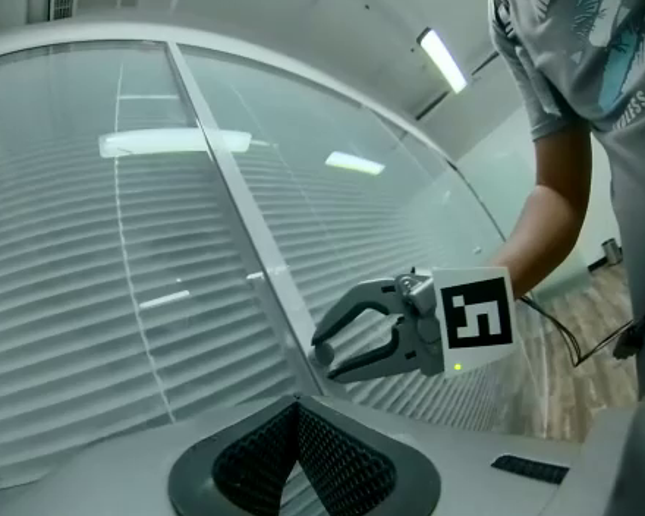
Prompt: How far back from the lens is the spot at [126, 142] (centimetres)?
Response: 29.4 cm

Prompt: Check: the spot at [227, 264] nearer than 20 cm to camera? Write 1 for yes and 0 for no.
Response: 0

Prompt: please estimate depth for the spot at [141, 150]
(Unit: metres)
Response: 0.304 m

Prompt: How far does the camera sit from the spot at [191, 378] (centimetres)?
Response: 18.8 cm

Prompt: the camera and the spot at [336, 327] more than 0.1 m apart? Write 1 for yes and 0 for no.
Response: 1

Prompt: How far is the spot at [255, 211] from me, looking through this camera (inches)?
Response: 14.6 in

